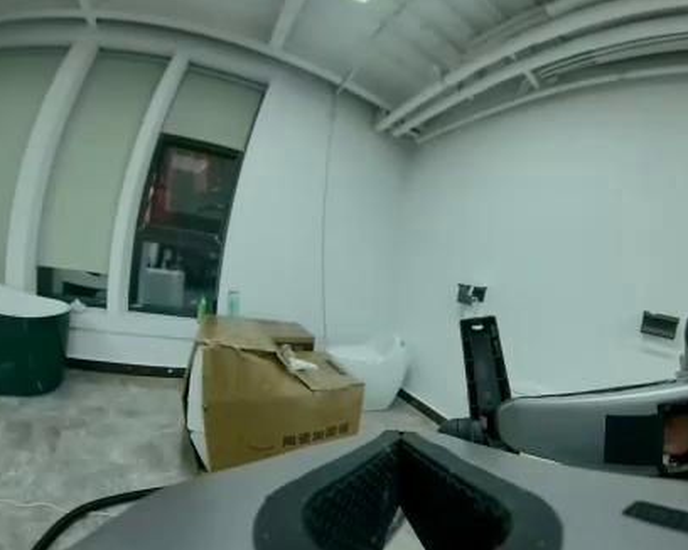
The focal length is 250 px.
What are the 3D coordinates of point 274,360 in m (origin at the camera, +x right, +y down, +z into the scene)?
(-0.308, 0.357, 1.059)

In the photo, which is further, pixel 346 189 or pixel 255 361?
pixel 346 189

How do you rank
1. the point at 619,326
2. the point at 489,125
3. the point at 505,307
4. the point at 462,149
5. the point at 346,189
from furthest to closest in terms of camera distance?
the point at 346,189
the point at 462,149
the point at 489,125
the point at 505,307
the point at 619,326

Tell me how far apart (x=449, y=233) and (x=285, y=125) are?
165.1 cm

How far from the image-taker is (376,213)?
241.1cm

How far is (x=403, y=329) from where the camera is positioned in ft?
7.065

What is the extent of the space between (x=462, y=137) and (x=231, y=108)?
6.542 ft

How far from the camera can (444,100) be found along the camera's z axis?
1759 millimetres

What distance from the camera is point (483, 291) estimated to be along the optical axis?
1520 mm

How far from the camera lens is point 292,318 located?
84.95 inches

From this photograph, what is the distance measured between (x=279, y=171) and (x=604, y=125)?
230.9cm

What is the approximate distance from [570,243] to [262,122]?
2405 millimetres

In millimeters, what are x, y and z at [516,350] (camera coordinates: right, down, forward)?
(1016, 436, 1240)

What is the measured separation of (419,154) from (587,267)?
1.919 m

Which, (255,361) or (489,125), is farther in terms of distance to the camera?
(489,125)

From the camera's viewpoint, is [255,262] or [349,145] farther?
[349,145]

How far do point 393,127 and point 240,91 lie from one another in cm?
147.3

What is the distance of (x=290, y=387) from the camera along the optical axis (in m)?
1.059

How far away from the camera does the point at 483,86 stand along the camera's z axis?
1448 mm

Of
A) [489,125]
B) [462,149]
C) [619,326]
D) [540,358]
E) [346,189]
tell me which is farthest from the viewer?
[346,189]

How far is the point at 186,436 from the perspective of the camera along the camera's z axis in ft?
3.967

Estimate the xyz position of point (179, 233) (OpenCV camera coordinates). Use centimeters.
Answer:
(-135.6, -35.6, 200.6)

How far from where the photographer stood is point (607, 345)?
795 millimetres
